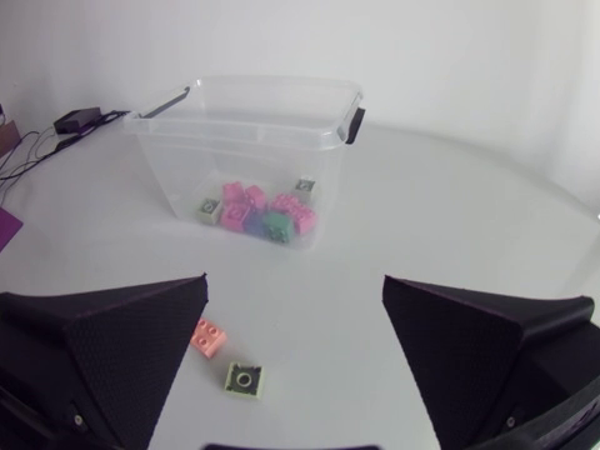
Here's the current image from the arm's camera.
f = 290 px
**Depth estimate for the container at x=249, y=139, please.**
The z-distance from the camera to the container at x=249, y=139 is 9.8 inches.

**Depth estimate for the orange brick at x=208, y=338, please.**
The z-distance from the camera to the orange brick at x=208, y=338 is 10.5 inches.

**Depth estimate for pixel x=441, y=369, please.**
The z-distance from the camera to pixel x=441, y=369 is 2.5 inches.

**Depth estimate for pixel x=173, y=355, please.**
The z-distance from the camera to pixel x=173, y=355 is 2.9 inches.

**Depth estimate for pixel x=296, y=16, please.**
The z-distance from the camera to pixel x=296, y=16 is 20.9 inches.

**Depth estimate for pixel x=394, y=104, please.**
The z-distance from the camera to pixel x=394, y=104 is 24.2 inches.

